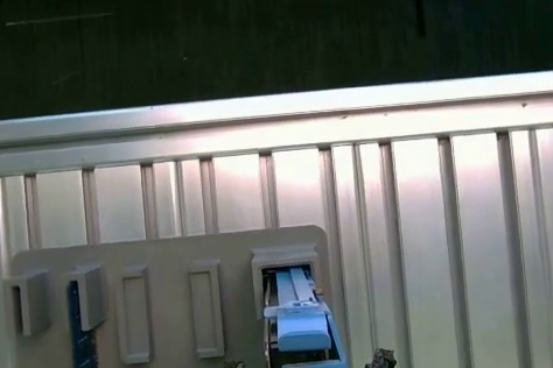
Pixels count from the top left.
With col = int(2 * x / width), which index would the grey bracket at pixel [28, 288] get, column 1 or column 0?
Column 0
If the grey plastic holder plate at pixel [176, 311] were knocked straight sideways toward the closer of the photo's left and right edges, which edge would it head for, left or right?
Left
